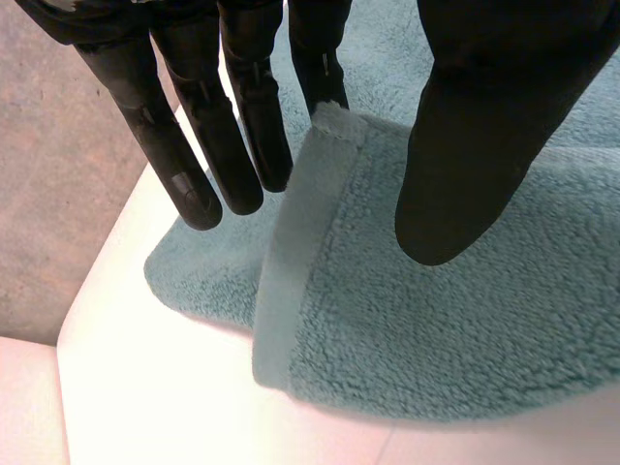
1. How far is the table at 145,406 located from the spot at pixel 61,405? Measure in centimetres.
21.0 cm
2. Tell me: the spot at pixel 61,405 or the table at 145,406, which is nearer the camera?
The table at 145,406
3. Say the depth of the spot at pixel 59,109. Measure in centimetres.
50.6 cm
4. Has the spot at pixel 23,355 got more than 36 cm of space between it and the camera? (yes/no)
Yes
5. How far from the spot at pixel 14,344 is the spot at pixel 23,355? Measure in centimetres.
2.9 cm
